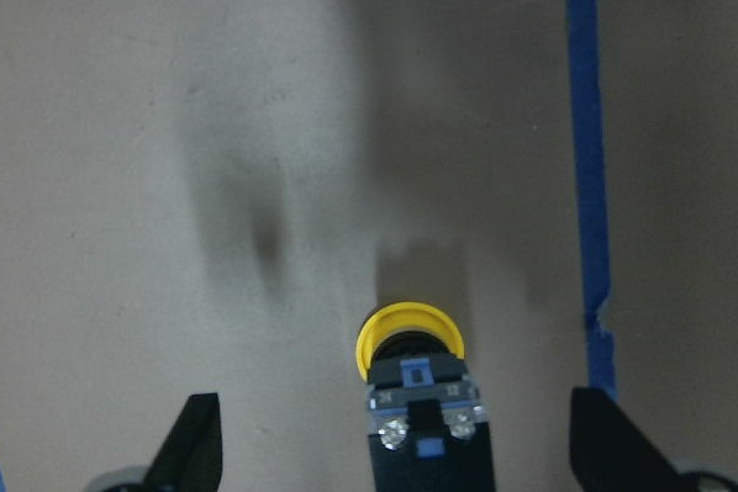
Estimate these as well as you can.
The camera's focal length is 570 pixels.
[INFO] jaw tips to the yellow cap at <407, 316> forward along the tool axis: 4.7 cm
